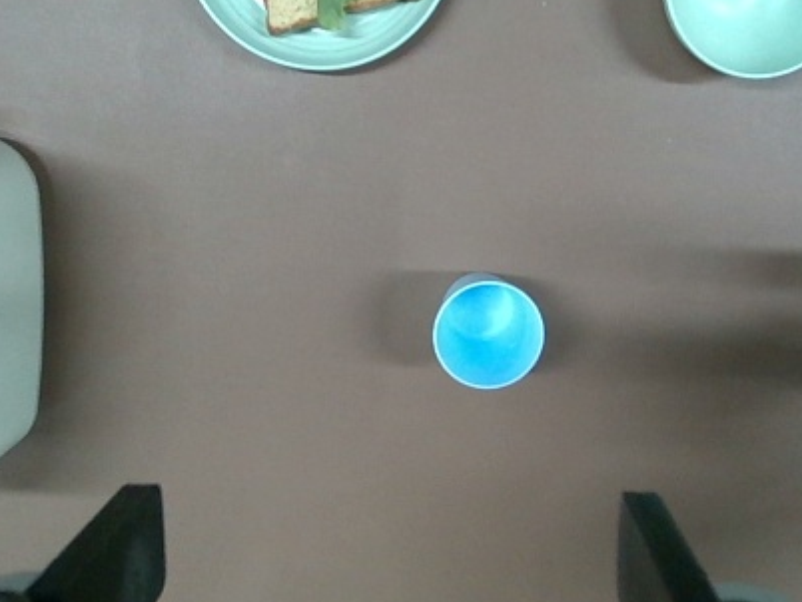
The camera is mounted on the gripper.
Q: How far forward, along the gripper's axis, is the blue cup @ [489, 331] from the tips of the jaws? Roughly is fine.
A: 44 cm
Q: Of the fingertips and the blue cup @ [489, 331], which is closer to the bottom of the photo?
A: the fingertips
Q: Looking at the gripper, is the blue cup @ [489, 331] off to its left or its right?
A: right
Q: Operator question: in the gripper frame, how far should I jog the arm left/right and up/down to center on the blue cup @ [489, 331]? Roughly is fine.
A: right by 5 cm; down by 5 cm
